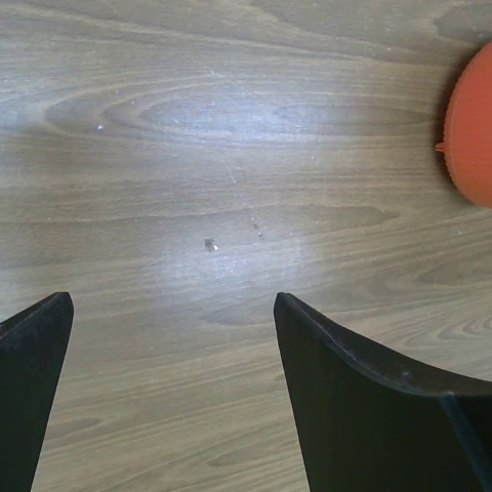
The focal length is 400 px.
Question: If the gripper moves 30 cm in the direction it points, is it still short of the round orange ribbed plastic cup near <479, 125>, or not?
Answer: nope

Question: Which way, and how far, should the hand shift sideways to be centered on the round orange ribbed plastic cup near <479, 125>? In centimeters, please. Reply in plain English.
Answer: Should be 21.3 cm right.

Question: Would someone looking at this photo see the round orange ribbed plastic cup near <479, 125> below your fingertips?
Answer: Nope.

